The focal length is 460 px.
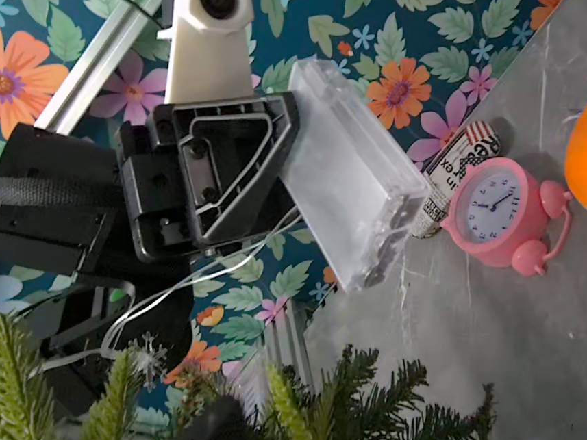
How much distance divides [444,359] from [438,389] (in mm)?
27

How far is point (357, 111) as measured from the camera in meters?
0.168

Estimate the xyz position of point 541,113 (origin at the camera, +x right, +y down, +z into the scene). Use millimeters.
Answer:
(291, -116, 481)

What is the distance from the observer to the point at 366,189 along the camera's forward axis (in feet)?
0.511

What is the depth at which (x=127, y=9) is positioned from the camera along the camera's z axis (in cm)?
51.2

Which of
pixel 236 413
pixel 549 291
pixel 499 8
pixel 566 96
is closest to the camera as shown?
pixel 236 413

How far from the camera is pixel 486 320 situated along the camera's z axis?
448 mm

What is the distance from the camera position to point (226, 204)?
0.223 meters

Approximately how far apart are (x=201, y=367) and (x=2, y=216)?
0.585 meters

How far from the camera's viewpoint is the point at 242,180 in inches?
8.36

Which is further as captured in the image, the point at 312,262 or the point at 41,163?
the point at 312,262

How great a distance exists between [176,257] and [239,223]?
5.0cm

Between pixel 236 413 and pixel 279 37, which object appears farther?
pixel 279 37

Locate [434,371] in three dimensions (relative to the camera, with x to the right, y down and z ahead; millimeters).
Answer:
(151, 149, 483)

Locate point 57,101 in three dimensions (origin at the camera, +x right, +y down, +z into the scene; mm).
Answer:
(-237, -122, 560)

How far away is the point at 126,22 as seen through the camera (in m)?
0.522

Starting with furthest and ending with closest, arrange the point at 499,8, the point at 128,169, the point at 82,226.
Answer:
the point at 499,8 > the point at 82,226 > the point at 128,169

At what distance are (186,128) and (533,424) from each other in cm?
35.1

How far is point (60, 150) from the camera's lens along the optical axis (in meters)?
0.305

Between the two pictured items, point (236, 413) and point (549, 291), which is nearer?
point (236, 413)

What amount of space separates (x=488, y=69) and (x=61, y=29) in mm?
525

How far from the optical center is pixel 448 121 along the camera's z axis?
0.659m

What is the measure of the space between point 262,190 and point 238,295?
59.1cm
